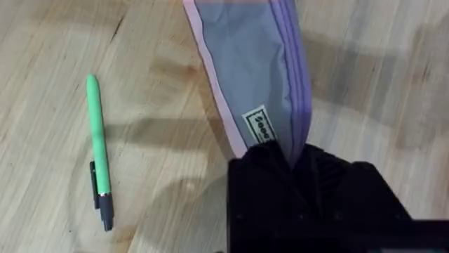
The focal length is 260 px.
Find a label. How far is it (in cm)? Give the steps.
Position in the image: (256, 119)
Endpoints: (251, 131), (269, 121)
Apparent size = sqrt((269 - 251)^2 + (131 - 121)^2) = 21 px
True size ≈ 1.6 cm
Depth = focal length * true size / apparent size = 260 * 1.6 / 21 = 19.8 cm
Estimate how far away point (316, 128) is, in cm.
27.4
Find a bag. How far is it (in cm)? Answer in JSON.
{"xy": [245, 31], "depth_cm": 18.5}
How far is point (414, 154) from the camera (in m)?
0.285
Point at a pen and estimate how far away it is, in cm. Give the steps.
Position in the image: (97, 165)
Endpoints: (88, 75), (106, 230)
Apparent size = sqrt((106 - 88)^2 + (230 - 75)^2) = 156 px
True size ≈ 14.5 cm
Depth = focal length * true size / apparent size = 260 * 14.5 / 156 = 24.2 cm
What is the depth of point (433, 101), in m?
0.295
